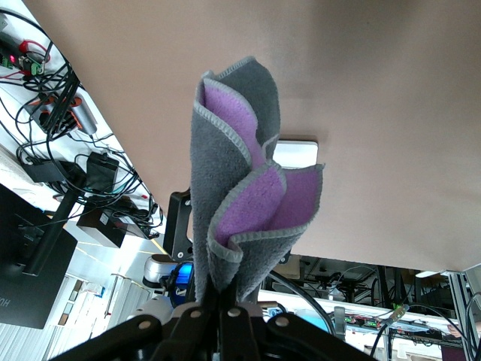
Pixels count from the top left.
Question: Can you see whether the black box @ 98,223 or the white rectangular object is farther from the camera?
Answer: The black box

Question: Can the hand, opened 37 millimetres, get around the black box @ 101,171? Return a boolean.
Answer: False

